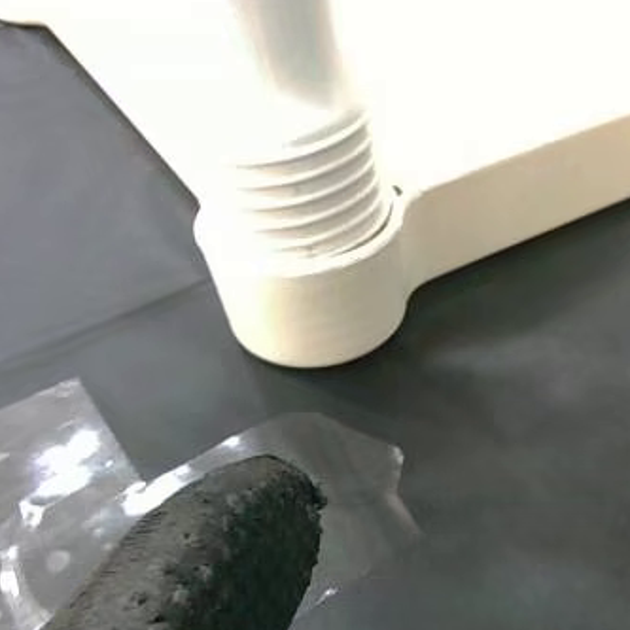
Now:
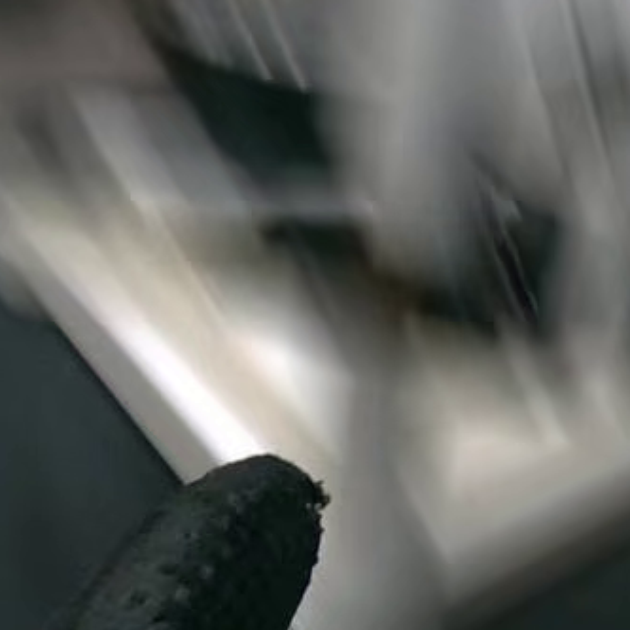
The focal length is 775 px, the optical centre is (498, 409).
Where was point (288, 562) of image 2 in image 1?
on the gripper
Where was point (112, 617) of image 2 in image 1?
on the gripper
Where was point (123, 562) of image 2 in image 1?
on the gripper
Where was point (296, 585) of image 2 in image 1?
on the gripper
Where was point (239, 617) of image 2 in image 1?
on the gripper
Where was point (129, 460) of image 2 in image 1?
[143, 167]
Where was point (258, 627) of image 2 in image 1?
on the gripper
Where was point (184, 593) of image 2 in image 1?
on the gripper
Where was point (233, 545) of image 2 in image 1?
on the gripper
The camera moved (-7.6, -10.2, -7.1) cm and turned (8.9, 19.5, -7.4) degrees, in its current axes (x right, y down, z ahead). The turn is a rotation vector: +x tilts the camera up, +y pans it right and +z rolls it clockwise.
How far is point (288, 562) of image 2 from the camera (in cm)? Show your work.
In image 1: it moves with the camera, so can't triangulate
Estimated depth ≈ 8.6 cm
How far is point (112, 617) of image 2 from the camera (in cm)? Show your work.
In image 1: it moves with the camera, so can't triangulate
Estimated depth ≈ 6.2 cm
